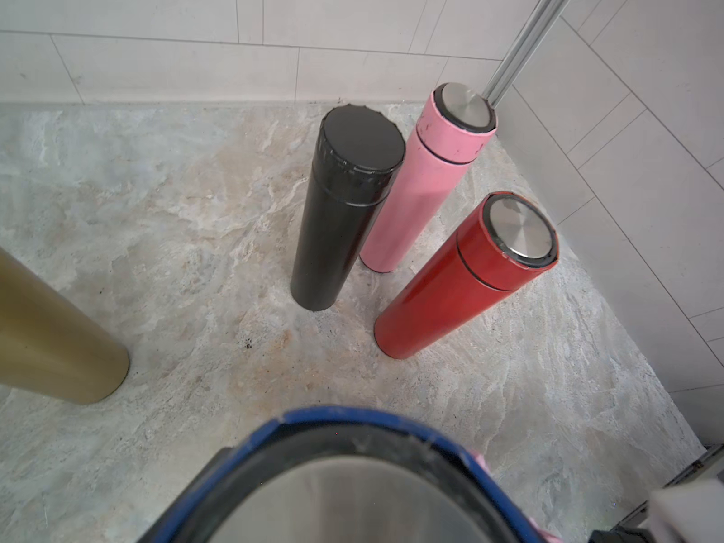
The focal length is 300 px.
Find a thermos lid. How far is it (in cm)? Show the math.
Pixel: (361, 142)
Endpoints: (339, 199), (374, 111)
Apparent size = sqrt((374 - 339)**2 + (199 - 111)**2) = 95 px
Actual size ~ 6.6 cm
Depth = focal length * actual size / apparent size = 300 * 6.6 / 95 = 20.8 cm
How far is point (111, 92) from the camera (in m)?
0.457
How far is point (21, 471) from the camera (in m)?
0.262
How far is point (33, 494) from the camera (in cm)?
25.7
